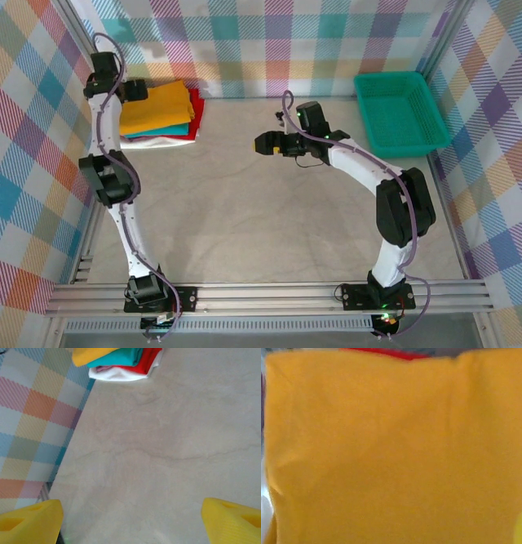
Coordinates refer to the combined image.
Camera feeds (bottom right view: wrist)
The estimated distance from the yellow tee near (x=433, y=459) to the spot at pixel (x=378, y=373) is seven centimetres.
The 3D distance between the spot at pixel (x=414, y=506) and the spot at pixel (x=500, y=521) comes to five centimetres.
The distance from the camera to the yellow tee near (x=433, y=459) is twenty-one centimetres.
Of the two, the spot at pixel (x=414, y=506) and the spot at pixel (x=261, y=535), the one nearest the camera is the spot at pixel (x=414, y=506).
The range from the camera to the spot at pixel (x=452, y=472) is twenty-one centimetres.
